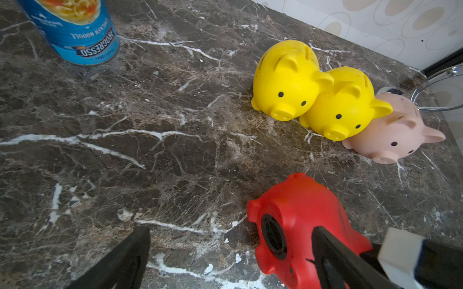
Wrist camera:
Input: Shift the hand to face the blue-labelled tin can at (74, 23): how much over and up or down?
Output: left by 17.9 cm / up by 12.1 cm
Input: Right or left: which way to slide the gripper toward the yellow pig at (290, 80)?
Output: right
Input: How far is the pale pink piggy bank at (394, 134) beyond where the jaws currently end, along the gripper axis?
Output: 17.1 cm
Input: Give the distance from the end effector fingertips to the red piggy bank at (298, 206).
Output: 9.3 cm
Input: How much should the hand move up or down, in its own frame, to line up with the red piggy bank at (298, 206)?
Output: down by 3.5 cm
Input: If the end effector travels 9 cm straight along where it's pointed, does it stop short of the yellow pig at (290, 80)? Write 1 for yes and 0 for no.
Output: 1
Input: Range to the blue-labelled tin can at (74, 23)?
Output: 18.8 cm
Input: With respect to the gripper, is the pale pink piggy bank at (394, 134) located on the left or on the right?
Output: right
